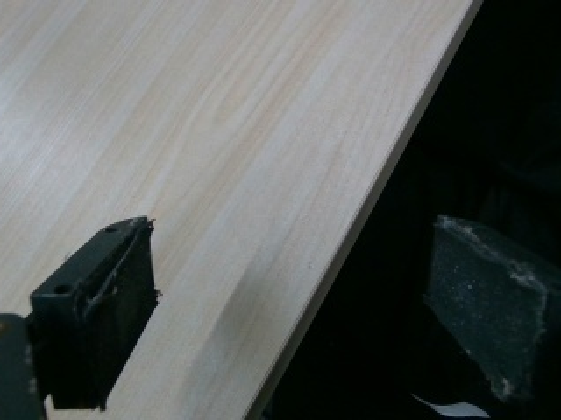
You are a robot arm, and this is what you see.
Question: Straight-line distance, pixel (109,336) to pixel (363,160) (m)?
Answer: 0.090 meters

Question: Of pixel (249,65) and pixel (486,363), is the latter farther from the camera?
Answer: no

Question: Which is nearest the camera out of pixel (63,46) and pixel (109,336)?
Answer: pixel (109,336)

Question: Would pixel (234,18) be more than 0.09 meters from the camera in this shot?
Answer: yes

Question: what is distance between pixel (63,46) and pixel (234,18)
(in m)
Answer: 0.097 meters

